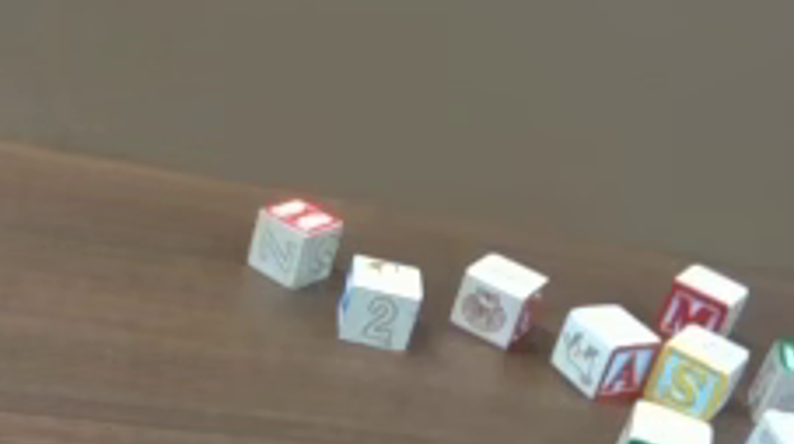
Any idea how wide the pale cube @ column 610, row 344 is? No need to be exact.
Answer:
roughly 0.04 metres
